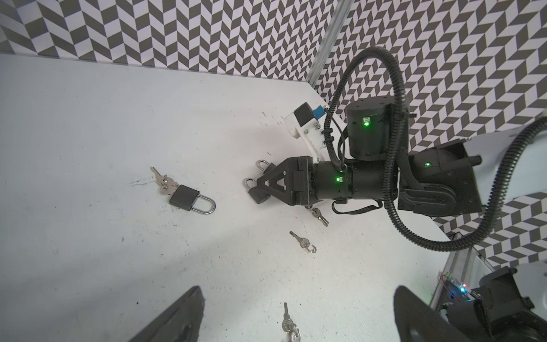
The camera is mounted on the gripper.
Relative to the grainy black padlock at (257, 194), is the gripper on the right or the left in this photo?
=> Right.
Is the tool center point of the end effector to the left of the key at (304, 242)?
=> Yes.
